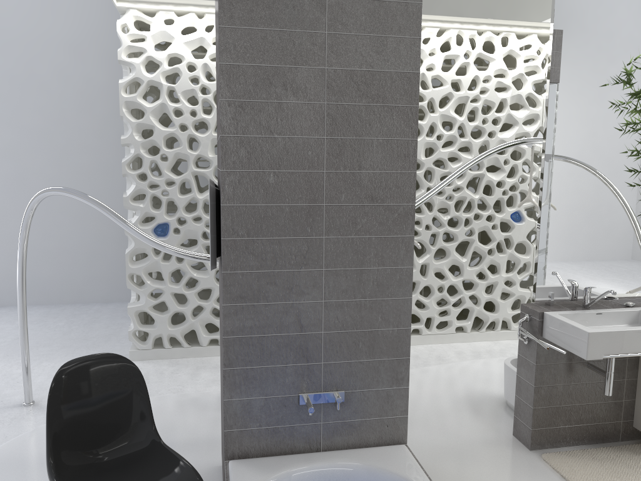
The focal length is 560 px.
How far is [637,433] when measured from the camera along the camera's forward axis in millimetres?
3436

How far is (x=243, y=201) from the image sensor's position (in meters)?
2.18

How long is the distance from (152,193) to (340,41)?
3.22m

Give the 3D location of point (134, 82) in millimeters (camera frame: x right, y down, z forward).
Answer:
(-1667, -1414, 4987)

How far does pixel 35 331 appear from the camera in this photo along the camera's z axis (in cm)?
599

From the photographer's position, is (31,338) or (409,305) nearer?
(409,305)

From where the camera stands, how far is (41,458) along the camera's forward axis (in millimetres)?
3155

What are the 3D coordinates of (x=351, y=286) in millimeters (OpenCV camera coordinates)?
(129, 191, 2310)

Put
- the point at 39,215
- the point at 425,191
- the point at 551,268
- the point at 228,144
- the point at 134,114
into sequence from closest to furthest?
the point at 228,144 → the point at 551,268 → the point at 134,114 → the point at 425,191 → the point at 39,215

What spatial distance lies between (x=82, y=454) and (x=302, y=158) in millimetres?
1538

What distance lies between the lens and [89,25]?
6716 mm

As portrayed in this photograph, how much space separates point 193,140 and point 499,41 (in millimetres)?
3312

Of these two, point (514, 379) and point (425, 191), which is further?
point (425, 191)

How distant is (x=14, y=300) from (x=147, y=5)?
4.29m

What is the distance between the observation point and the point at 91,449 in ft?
7.74

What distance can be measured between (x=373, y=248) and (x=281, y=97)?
0.71m

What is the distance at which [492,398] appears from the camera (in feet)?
13.3

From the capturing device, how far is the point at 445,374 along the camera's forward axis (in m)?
4.48

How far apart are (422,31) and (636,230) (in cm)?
285

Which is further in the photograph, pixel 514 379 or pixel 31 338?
pixel 31 338

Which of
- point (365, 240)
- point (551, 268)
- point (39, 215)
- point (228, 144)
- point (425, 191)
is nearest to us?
point (228, 144)

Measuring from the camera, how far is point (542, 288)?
3.31 m

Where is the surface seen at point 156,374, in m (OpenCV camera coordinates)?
(-1.43, 1.16, 4.82)
